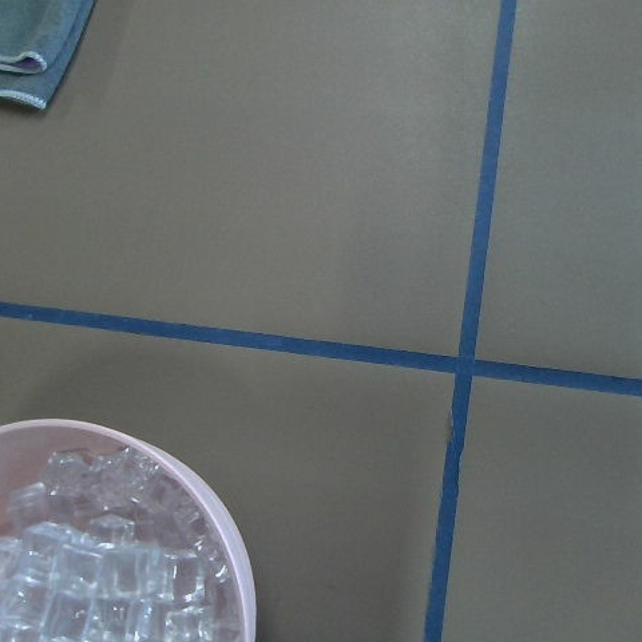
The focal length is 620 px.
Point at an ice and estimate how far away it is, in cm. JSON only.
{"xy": [28, 500], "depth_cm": 34.8}
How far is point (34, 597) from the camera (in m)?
0.32
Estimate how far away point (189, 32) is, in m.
0.44
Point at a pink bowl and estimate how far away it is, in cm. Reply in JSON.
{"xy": [2, 460], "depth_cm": 32.9}
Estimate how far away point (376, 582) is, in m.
0.36
